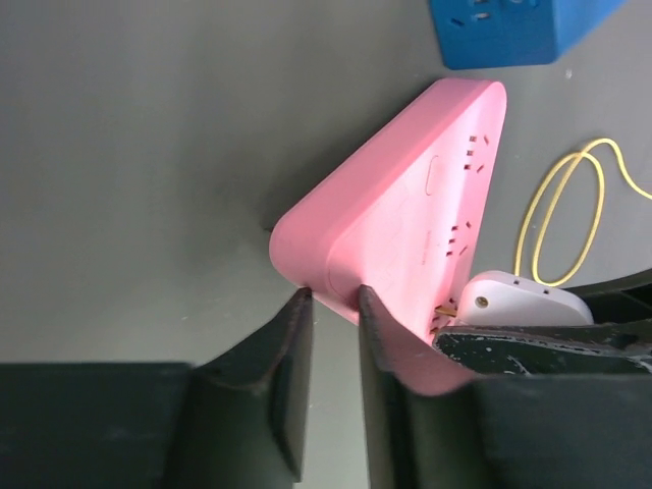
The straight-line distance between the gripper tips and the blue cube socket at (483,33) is 5.0 inches.
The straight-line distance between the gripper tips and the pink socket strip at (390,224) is 1.3 inches.
